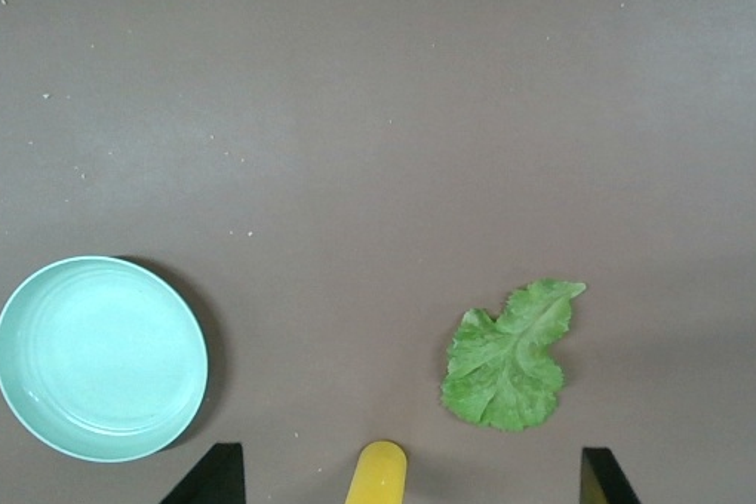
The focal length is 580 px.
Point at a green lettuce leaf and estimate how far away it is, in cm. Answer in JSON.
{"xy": [503, 381], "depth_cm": 54.6}
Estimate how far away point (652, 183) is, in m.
0.533
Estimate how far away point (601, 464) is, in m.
0.135
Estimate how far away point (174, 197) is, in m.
0.536
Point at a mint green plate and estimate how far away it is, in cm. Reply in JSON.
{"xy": [101, 360], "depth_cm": 55.1}
